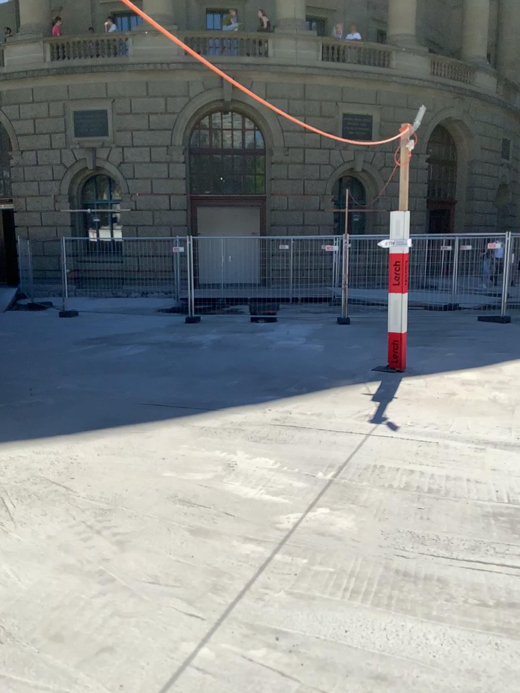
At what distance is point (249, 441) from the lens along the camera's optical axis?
14.7 ft

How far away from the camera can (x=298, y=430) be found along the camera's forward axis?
4746 millimetres

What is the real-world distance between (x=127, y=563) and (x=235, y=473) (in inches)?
48.8

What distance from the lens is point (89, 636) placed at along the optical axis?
218 centimetres

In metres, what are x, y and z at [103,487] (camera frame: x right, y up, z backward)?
(-0.98, -0.89, -3.58)

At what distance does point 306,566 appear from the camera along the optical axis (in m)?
2.71

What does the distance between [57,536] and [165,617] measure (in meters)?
0.93

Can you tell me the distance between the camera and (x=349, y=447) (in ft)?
14.2

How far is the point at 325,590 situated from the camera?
251 cm

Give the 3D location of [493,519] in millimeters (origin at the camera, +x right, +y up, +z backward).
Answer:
(1283, -970, -3182)

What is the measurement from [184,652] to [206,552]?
720 mm

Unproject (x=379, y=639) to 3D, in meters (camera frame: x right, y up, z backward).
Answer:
(0.45, -1.12, -2.19)

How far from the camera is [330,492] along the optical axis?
3.54 meters

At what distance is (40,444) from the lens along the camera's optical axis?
427 cm

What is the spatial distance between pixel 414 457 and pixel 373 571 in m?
1.54

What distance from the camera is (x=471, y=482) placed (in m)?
3.67

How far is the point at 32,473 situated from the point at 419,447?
273cm

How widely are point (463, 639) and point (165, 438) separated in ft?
9.16
